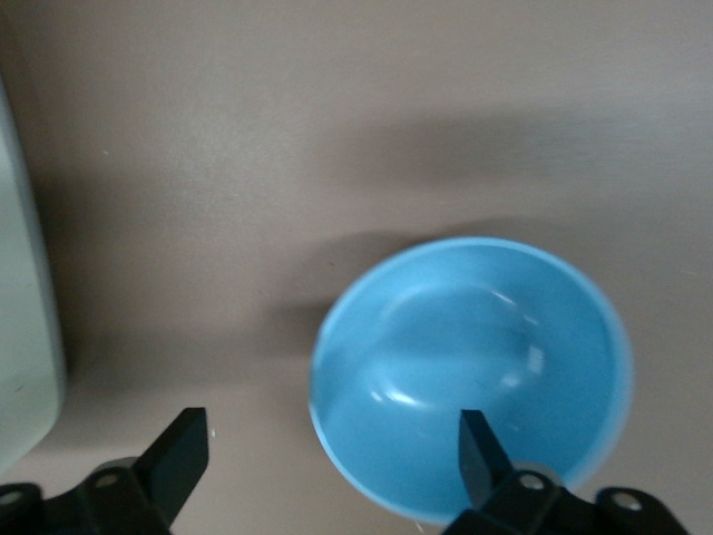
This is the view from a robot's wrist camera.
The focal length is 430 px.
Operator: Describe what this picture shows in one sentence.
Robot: A shiny blue bowl sits on a plain greyish-beige surface between two black gripper fingers, with part of a pale, rounded-corner object at the left edge.
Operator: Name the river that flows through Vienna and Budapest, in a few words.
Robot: The Danube
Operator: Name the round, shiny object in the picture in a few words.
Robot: A blue bowl
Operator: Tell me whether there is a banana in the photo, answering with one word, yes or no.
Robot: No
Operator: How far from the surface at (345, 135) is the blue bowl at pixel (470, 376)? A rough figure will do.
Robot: Approximately 13 centimetres
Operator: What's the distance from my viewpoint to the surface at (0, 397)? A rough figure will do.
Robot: Approximately 18 centimetres
